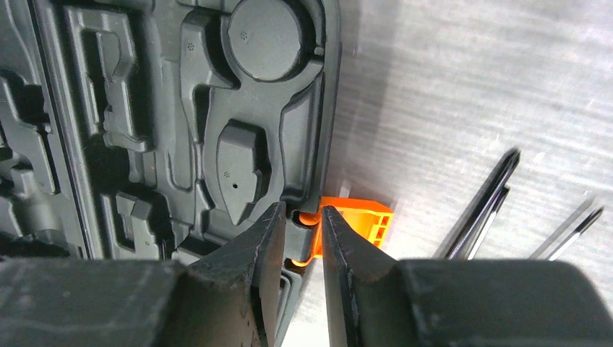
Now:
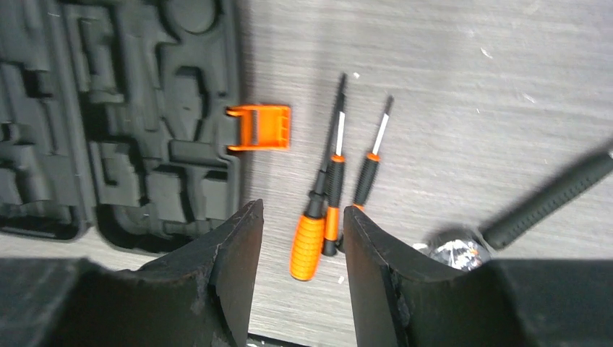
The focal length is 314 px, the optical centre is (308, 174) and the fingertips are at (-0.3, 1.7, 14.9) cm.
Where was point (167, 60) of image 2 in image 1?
[214, 107]
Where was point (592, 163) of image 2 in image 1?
out of view
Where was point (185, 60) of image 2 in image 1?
[242, 111]
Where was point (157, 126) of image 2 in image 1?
[191, 187]
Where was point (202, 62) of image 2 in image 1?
[269, 121]
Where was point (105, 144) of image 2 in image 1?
[119, 198]
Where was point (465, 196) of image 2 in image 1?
out of view
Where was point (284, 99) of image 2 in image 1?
[386, 191]
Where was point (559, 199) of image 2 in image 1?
out of view
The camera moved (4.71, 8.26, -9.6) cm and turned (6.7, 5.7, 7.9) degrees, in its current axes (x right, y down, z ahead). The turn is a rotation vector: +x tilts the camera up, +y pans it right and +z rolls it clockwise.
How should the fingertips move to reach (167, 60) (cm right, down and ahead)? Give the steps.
Match in image 1: (214, 107)
Lens distortion: small
Corrected for the turn = (214, 107) rotated by (-6.7, -5.7, -7.9) degrees = (175, 159)
Parallax in y = 159 − 60 = 99 px
Pixels from centre = 159 − 174 = -15 px
Depth = (focal length × move down − pixels from centre × move ahead) / parallax = (314 × 8.26 − (-15) × (-9.6)) / 99 = (2593.64 − 144) / 99 = 2449.64 / 99 = 24.7 cm
Right of the camera ≈ -11.2 cm
Down from the camera ≈ -9.1 cm
Offset = (right, down, depth) − fingertips = (-11.2, -9.1, 24.7) − (-0.3, 1.7, 14.9) = (-10.9, -10.8, 9.8) cm
Between the fingers? no
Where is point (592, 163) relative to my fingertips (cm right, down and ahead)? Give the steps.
Match in image 1: out of view, so can't triangulate
Depth by eye ≈ 23.4 cm
Right of the camera ≈ 21.5 cm
Down from the camera ≈ -0.8 cm
Offset = (right, down, depth) − fingertips = (21.5, -0.8, 23.4) − (-0.3, 1.7, 14.9) = (21.8, -2.5, 8.5) cm
Between the fingers? no
